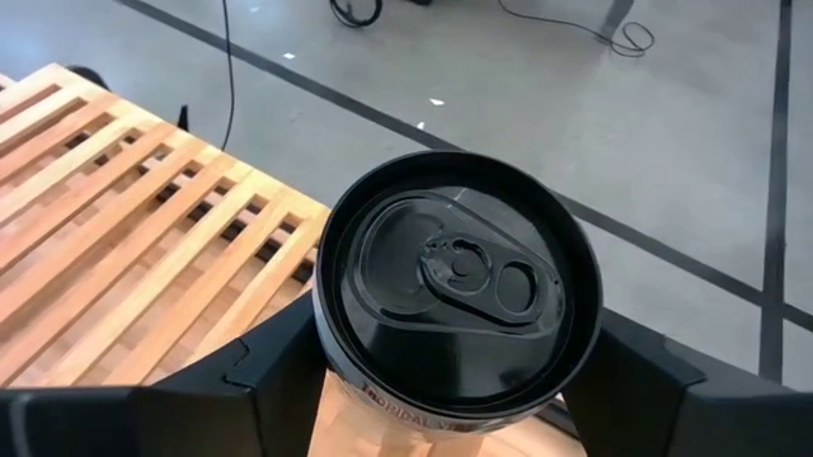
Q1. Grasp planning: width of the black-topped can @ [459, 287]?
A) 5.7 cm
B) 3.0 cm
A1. A

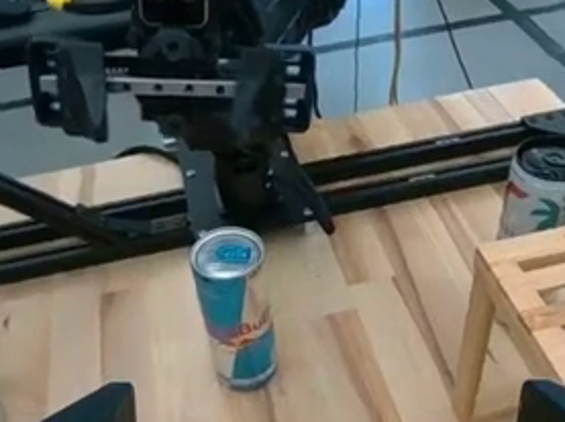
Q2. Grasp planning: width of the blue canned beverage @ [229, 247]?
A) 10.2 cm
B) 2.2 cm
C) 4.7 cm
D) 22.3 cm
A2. C

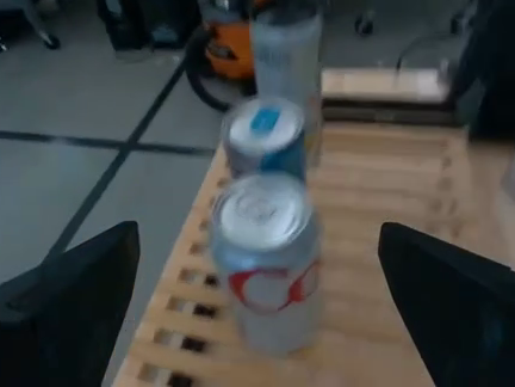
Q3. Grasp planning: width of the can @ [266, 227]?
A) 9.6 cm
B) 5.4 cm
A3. B

